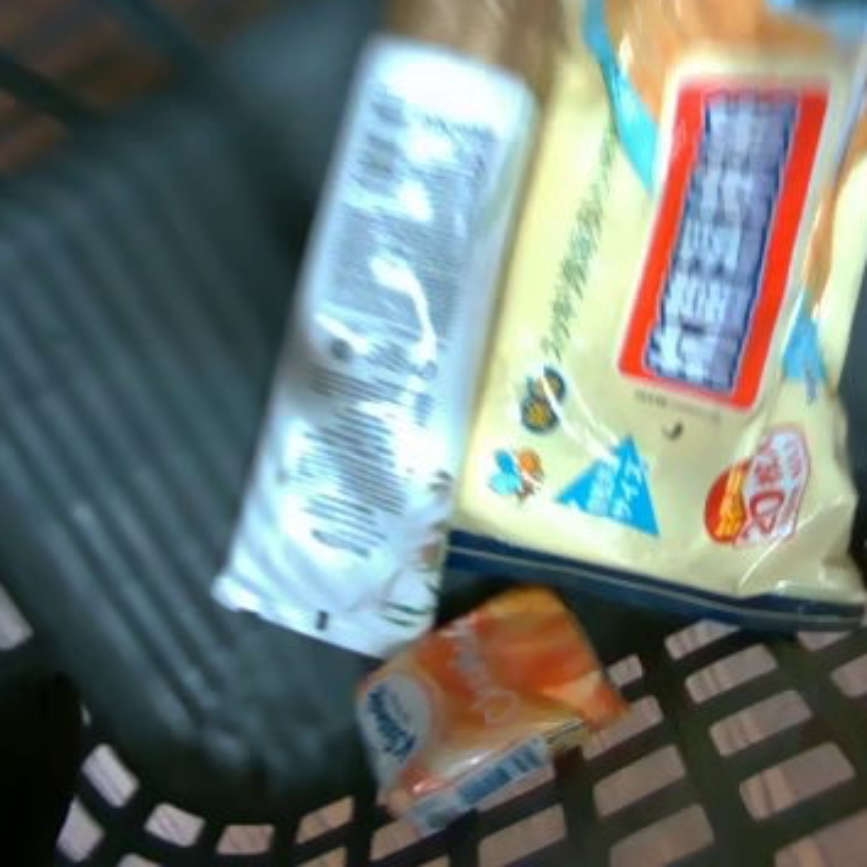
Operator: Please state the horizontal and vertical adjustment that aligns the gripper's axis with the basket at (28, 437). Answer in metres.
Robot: You'd move 0.158 metres left and 0.050 metres down.
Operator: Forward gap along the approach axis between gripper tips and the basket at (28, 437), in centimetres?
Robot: Around 17.1 centimetres to go.
